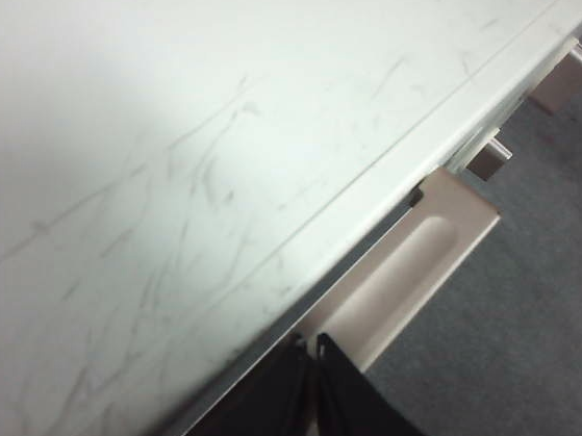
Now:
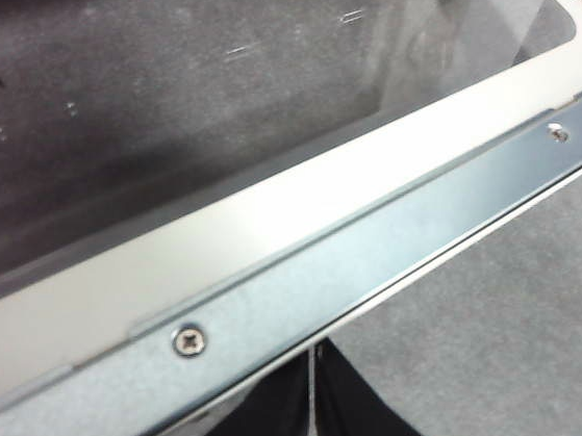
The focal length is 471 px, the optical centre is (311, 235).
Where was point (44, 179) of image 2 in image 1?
out of view
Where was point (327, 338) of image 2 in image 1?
on the gripper
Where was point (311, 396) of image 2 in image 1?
on the gripper
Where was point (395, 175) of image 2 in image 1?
out of view
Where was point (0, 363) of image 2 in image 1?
out of view
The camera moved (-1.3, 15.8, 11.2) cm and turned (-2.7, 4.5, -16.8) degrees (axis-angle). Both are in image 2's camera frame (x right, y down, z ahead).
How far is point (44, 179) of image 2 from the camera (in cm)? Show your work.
Same point in image 1: out of view, so can't triangulate
Estimated depth ≈ 19.5 cm
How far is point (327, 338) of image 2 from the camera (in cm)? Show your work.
Same point in image 1: it moves with the camera, so can't triangulate
Estimated depth ≈ 11.5 cm
